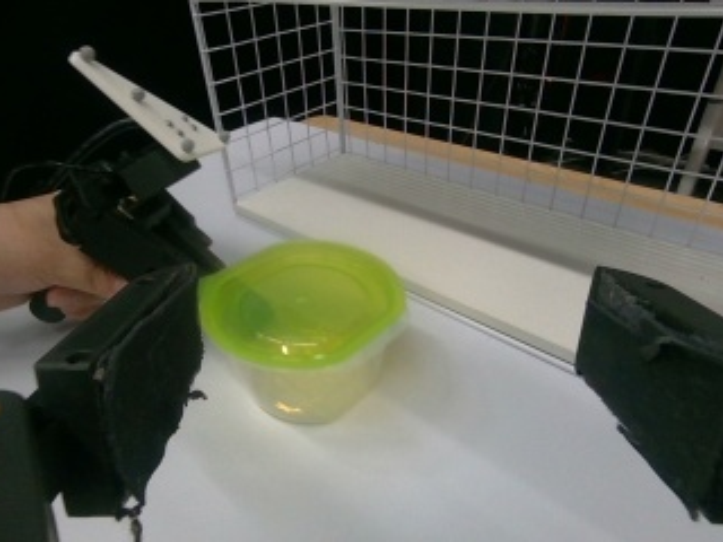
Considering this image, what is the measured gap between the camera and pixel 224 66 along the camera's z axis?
0.78 metres

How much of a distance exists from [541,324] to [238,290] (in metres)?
0.18

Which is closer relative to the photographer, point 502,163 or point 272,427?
point 272,427

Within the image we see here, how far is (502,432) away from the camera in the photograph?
0.26 metres

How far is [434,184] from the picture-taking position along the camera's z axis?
47.3 centimetres

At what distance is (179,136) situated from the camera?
255 millimetres

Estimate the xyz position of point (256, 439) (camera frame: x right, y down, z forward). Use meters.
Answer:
(-0.055, 0.089, 0.256)

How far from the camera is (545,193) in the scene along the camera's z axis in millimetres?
469

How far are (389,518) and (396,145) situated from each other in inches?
17.80

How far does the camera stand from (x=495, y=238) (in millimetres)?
387

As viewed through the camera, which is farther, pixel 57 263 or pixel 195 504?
pixel 57 263

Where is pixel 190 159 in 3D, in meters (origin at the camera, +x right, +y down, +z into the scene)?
(-0.089, -0.059, 0.253)

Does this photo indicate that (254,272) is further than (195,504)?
Yes

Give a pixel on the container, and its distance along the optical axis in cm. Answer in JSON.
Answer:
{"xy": [303, 321], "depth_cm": 27.4}

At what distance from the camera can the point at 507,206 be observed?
43.0 centimetres

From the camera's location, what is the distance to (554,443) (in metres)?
0.25

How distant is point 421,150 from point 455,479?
1.354 feet

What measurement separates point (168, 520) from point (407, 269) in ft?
0.71
